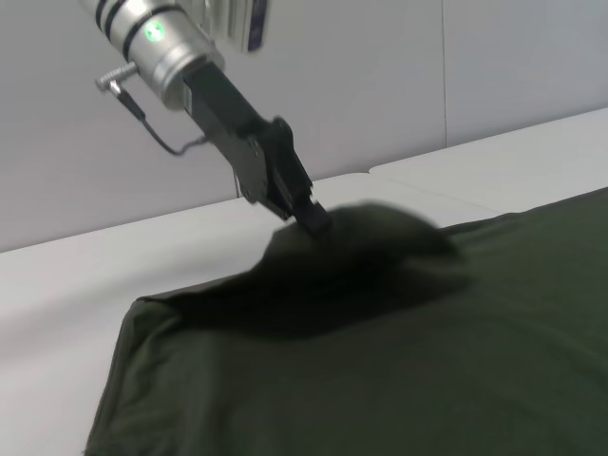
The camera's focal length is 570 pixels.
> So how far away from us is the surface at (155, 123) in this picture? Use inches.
The surface at (155, 123) sits about 30.7 inches away.
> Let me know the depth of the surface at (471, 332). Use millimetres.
The depth is 405 millimetres.
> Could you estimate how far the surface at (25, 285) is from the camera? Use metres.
Approximately 0.617 metres.
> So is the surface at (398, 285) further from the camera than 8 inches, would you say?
yes
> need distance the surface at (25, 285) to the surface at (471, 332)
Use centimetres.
It comes to 46.6 centimetres.
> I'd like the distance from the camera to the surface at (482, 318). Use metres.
Approximately 0.421 metres.
